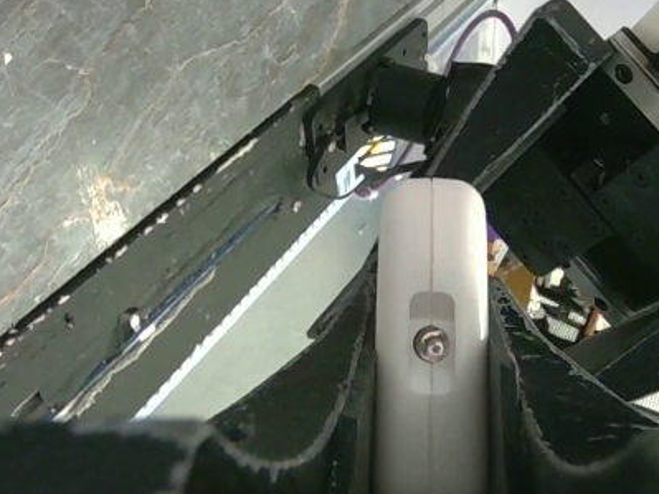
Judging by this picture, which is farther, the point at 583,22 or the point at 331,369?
the point at 583,22

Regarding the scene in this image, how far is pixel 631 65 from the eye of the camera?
0.581 feet

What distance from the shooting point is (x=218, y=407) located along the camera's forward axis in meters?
0.573

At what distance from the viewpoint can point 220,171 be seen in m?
0.481

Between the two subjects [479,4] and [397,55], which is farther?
[479,4]

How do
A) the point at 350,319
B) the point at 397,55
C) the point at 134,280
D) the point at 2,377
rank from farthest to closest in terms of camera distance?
1. the point at 397,55
2. the point at 134,280
3. the point at 2,377
4. the point at 350,319

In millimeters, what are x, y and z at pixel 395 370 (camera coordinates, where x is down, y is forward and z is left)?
(17, 102, -10)

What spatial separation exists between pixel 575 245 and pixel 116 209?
0.906 ft

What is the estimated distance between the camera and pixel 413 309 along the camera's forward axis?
0.339ft

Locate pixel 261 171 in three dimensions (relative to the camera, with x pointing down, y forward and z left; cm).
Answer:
(-5.5, 51.9, 4.6)

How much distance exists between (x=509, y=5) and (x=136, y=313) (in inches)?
23.22

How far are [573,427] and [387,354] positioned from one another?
35mm

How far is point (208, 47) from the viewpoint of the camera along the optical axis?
43.5 cm

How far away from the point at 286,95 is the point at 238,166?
67 millimetres

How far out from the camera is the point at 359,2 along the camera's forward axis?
56.2 cm

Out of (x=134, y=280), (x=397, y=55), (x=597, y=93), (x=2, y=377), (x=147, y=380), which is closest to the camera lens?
(x=597, y=93)

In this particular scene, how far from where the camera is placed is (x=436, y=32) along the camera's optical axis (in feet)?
2.319

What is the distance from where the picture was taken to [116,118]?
1.290 ft

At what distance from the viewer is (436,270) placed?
104mm

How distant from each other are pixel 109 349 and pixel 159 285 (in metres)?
0.047

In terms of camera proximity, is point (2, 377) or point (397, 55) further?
point (397, 55)

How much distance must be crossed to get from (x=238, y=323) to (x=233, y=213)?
9.4 centimetres

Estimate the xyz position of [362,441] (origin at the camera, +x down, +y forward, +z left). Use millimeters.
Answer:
(23, 88, -4)
